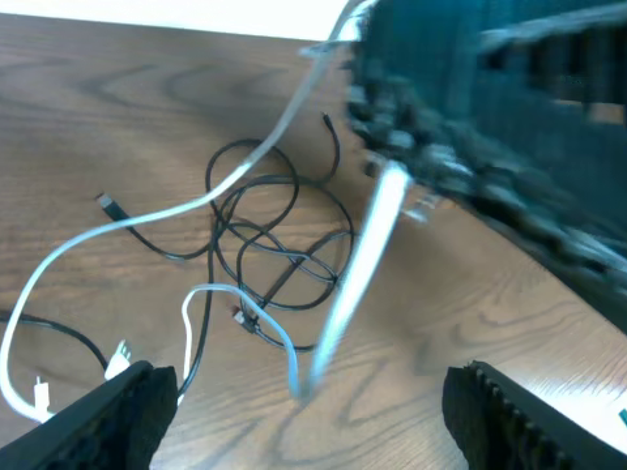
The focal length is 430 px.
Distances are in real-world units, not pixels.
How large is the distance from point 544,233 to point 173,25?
26.07 inches

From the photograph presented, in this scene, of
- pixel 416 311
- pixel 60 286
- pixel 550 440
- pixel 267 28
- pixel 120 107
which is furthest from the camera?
pixel 267 28

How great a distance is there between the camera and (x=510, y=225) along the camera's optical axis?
0.055m

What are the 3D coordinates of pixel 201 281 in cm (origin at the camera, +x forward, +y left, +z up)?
(48.8, 12.9, -5.3)

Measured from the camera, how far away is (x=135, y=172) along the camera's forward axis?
49.7 cm

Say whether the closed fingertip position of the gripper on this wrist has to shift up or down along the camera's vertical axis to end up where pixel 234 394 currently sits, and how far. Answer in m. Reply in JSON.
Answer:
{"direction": "down", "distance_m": 0.140}

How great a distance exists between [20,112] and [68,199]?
0.366 ft

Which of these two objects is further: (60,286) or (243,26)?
(243,26)

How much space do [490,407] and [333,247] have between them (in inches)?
20.25

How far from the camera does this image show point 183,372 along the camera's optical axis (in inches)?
17.46

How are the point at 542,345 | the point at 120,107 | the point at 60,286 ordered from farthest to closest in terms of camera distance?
1. the point at 542,345
2. the point at 120,107
3. the point at 60,286

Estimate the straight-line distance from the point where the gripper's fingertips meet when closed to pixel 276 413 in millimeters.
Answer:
416

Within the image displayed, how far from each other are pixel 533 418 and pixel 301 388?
45.8cm

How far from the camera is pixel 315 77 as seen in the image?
0.705 metres

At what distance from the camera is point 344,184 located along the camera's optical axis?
2.129 feet

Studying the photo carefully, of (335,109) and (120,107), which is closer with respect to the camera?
(120,107)

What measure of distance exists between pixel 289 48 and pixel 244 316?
17.86 inches

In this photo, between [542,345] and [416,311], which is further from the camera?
[542,345]

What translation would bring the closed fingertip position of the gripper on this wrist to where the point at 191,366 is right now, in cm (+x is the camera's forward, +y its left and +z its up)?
(35.4, 12.9, -10.6)

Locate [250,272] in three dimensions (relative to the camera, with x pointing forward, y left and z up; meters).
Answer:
(0.521, 0.078, -0.046)

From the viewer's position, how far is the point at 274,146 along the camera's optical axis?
61.2 centimetres

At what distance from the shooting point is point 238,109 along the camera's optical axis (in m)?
0.604

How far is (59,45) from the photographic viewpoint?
1.670 feet

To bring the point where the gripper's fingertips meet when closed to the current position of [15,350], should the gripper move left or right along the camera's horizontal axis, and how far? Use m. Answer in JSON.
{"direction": "left", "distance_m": 0.270}

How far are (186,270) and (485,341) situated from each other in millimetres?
477

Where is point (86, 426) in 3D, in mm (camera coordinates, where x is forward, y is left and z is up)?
(67, 36, -30)

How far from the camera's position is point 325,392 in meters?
0.512
